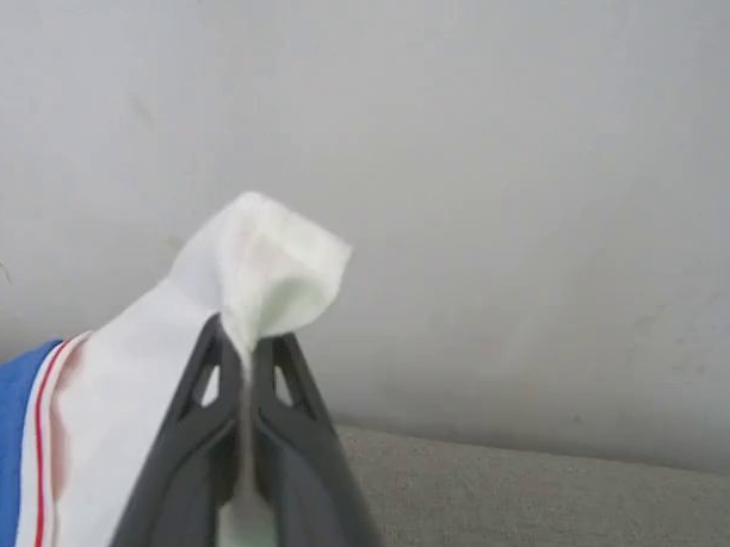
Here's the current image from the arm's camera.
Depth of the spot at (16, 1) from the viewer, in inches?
I'd estimate 9 in.
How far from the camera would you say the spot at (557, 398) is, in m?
Around 0.41 m.
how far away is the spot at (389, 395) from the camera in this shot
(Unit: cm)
Roughly 42 cm from the viewpoint.
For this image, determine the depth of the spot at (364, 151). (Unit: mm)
About 276 mm from the camera.
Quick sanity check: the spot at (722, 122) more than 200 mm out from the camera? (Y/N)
Y
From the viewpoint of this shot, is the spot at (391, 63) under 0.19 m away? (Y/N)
N
